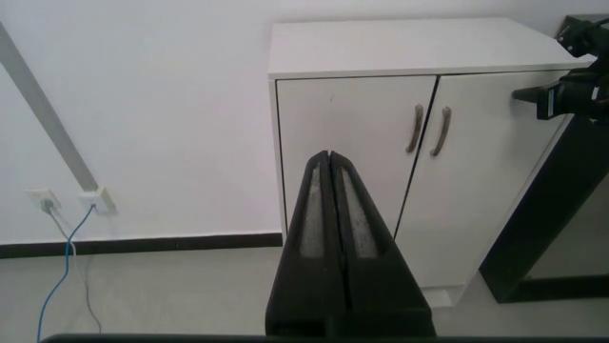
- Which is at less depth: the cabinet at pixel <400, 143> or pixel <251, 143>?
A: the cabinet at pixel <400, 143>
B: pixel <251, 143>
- A
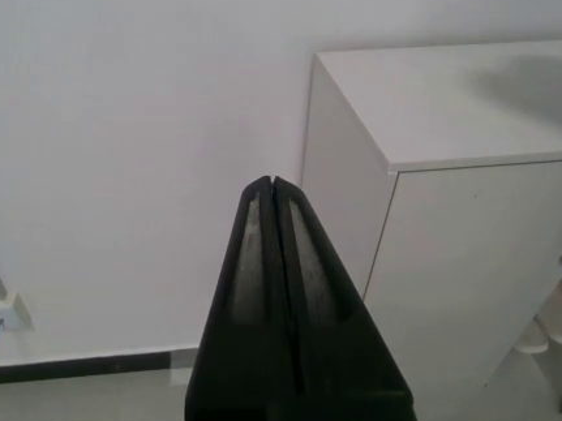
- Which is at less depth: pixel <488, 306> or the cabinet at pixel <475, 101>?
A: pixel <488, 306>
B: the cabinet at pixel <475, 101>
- B
